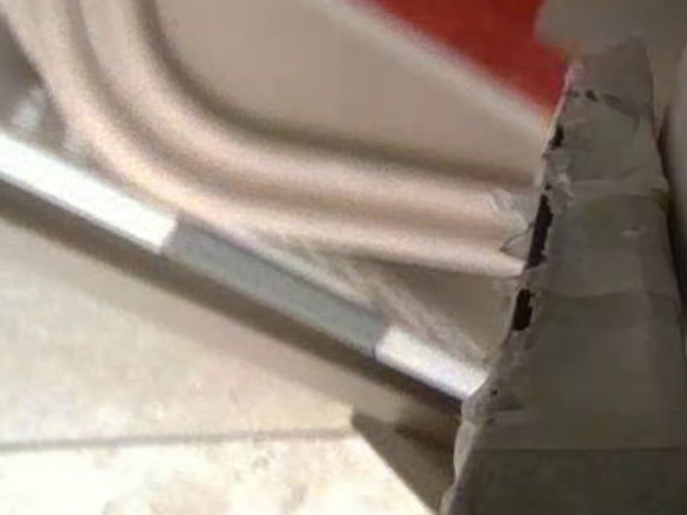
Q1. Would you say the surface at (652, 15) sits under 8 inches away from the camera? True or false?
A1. true

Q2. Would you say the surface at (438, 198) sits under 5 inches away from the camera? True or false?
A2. false

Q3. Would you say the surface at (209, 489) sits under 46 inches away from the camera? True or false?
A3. true

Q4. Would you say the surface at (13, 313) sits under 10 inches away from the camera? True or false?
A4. false

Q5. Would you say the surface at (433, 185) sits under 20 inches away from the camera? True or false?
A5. true

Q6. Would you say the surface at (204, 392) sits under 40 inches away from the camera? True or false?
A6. true

